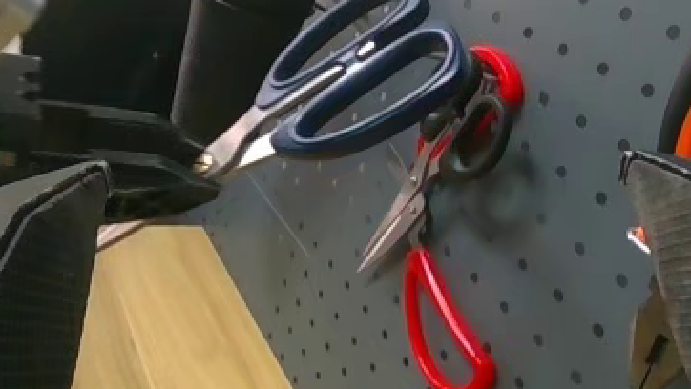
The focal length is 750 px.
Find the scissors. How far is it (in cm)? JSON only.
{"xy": [304, 92], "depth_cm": 27.7}
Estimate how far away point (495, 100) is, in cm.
33.6
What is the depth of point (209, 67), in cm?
47.2
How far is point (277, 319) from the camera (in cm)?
55.5
